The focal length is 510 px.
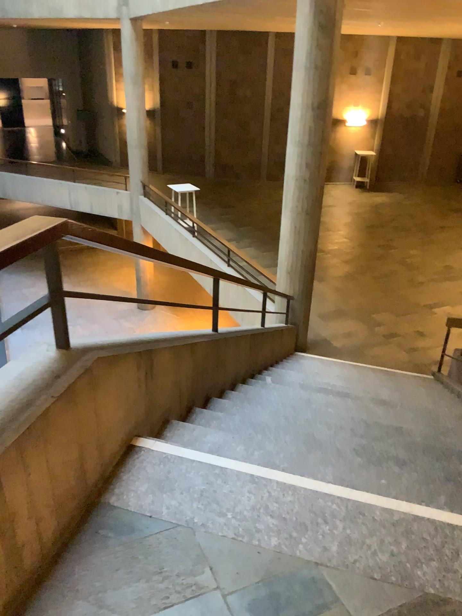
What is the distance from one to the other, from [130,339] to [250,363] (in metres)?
2.10

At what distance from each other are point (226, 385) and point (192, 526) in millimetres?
1791

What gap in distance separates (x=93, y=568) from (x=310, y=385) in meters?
2.82

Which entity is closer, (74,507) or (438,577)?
(438,577)

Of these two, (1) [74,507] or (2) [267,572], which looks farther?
(1) [74,507]

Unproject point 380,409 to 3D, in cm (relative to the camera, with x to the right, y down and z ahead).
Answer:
(103, 74, 352)

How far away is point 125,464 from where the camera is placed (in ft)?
6.35

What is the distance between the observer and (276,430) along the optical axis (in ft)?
8.60

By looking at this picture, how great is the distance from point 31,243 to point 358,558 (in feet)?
4.43

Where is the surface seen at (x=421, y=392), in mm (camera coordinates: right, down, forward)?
(1652, 786, 4410)

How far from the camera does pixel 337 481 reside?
6.36 ft

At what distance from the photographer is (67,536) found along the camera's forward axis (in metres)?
1.62

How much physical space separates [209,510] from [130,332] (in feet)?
2.76

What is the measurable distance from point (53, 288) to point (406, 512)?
4.57ft

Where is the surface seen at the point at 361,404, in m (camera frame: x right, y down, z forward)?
(0.93, 0.73, 3.62)

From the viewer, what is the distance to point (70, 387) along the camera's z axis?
5.08ft

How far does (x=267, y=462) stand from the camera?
2.10m

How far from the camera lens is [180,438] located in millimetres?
2332

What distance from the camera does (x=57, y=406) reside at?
149 centimetres

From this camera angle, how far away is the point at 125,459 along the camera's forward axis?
6.45 ft
